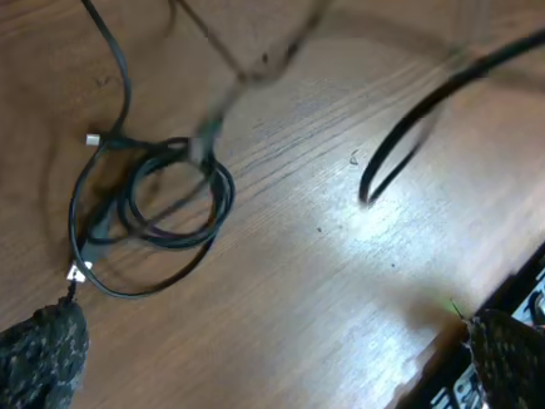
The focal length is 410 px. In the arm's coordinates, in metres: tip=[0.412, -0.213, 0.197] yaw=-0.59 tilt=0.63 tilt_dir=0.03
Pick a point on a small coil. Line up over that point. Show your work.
Small coil: pixel (153, 208)
Spot straight below the gripper: (127, 204)
Offset right in the image ~ 0.018 m
Offset up in the image ~ -0.005 m
Image right, in the arm's axes = (cos(yaw), sin(yaw)) = (cos(-0.59), sin(-0.59)) = (0.831, -0.556)
Image up, in the arm's axes = (-sin(yaw), cos(yaw)) = (0.556, 0.831)
Move = offset right * image right + offset up * image up = 0.018 * (0.831, -0.556) + (-0.005) * (0.556, 0.831) = (0.012, -0.014) m
Target = tip + move = (0.412, -0.213) + (0.012, -0.014) = (0.424, -0.227) m
Distance to move = sqrt(0.012**2 + (-0.014)**2) = 0.018 m
Already lined up (within 0.02 m)? 0.018 < 0.02, so yes
